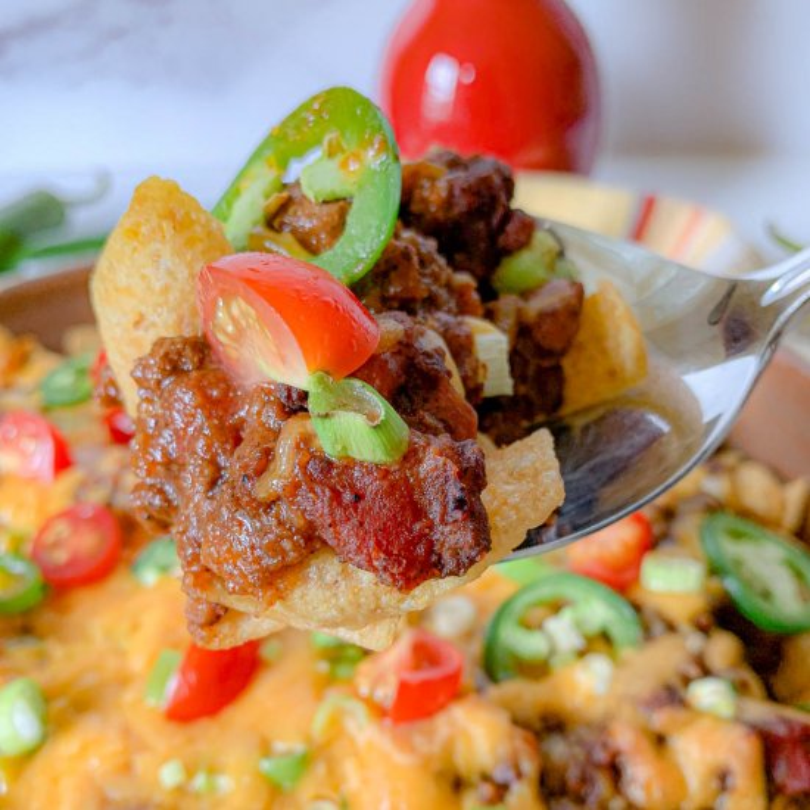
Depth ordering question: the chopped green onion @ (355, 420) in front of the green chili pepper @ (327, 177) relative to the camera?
yep

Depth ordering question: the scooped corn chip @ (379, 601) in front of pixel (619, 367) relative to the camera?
yep

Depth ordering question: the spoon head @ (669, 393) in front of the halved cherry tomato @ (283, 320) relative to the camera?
nope

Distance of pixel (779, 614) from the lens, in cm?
23 centimetres

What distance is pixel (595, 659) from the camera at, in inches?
9 inches

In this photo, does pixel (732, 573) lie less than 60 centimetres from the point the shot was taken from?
yep

